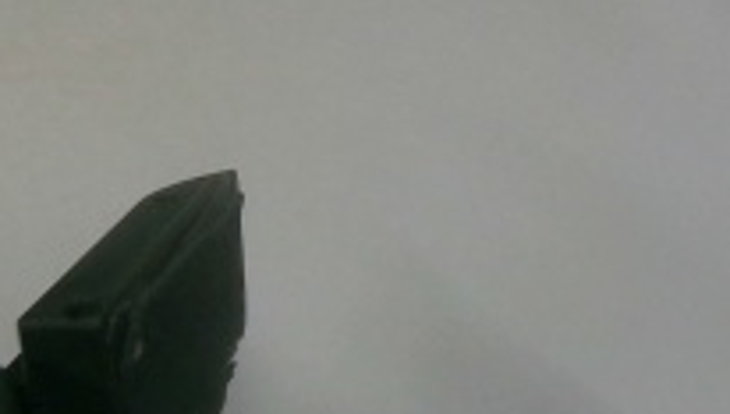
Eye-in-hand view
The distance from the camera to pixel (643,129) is 25.4 cm.
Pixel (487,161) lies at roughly 21.8 cm from the camera.
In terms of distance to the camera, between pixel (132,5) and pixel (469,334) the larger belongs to pixel (132,5).
